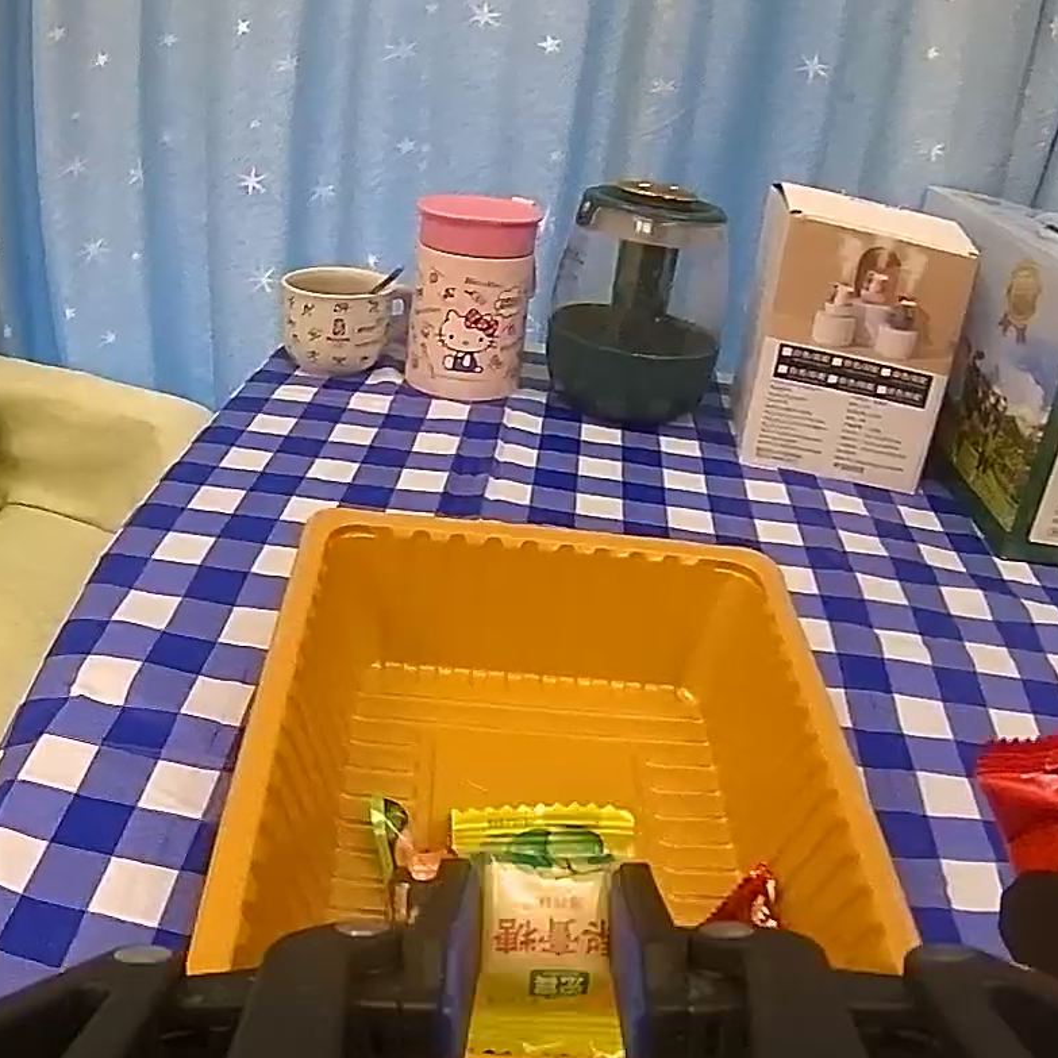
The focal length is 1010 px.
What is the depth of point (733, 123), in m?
0.86
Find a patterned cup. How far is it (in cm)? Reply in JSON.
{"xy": [341, 323], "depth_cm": 69.6}
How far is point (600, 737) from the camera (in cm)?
44.0
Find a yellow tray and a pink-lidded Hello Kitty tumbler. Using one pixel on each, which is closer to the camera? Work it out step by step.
Yellow tray: pixel (445, 665), depth ≈ 46.3 cm
Pink-lidded Hello Kitty tumbler: pixel (468, 299), depth ≈ 68.0 cm
Comparison: 46.3 < 68.0
Answer: yellow tray
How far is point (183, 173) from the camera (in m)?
1.04
